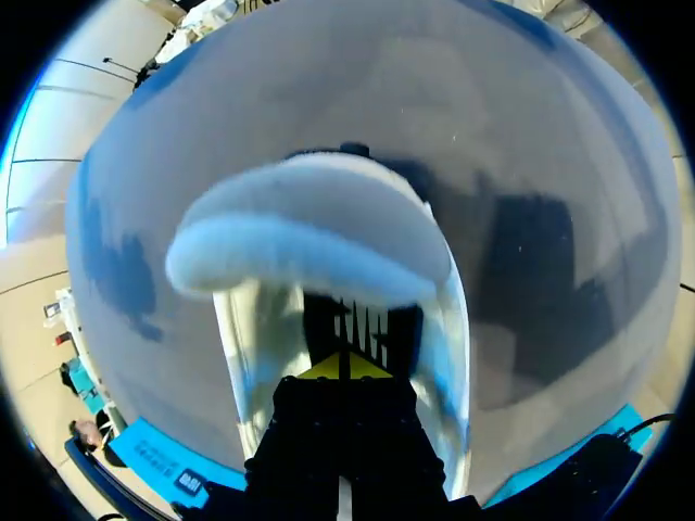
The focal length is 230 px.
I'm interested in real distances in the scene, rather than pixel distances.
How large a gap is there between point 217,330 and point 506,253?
235mm

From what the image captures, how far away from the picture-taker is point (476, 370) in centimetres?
14.3

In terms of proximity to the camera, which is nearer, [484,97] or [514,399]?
[484,97]

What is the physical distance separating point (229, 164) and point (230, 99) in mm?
66

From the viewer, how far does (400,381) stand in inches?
3.18

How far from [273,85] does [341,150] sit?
0.287 feet

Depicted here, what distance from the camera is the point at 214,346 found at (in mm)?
179

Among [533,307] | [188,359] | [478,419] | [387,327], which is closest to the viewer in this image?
[387,327]

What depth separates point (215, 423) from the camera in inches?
8.19

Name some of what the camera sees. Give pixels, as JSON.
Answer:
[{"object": "shoe", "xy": [314, 233]}]

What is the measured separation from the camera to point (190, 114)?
147 millimetres

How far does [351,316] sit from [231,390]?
6.84 inches

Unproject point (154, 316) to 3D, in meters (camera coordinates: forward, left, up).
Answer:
(0.192, 0.220, -0.058)

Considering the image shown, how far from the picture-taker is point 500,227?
126mm

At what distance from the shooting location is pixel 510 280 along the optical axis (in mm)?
129

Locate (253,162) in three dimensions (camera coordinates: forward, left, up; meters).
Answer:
(0.145, 0.067, 0.075)

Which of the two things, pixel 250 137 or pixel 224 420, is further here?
pixel 224 420

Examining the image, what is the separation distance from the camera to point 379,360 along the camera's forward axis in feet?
0.347
